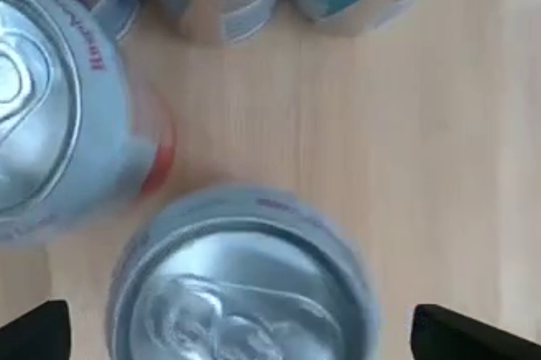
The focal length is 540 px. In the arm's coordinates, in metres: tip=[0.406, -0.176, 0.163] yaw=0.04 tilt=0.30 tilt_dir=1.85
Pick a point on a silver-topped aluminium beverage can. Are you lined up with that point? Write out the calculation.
Silver-topped aluminium beverage can: pixel (240, 326)
Going straight down, the gripper lands at: (255, 321)
Gap right in the picture ≈ -0.003 m
Gap up in the picture ≈ -0.001 m
Picture right, in the arm's axes = (cos(yaw), sin(yaw)) = (cos(0.04), sin(0.04)) = (0.999, 0.040)
Picture up, in the arm's axes = (-sin(yaw), cos(yaw)) = (-0.040, 0.999)
Move = gap right × picture right + gap up × picture up = -0.003 × (0.999, 0.040) + (-0.001) × (-0.040, 0.999) = (-0.003, -0.001) m
Target = tip + move = (0.406, -0.176) + (-0.003, -0.001) = (0.403, -0.177) m
Distance to move = √((-0.003)² + (-0.001)²) = 0.003 m
Lined up (within 0.02 m)? 0.003 < 0.02, so yes
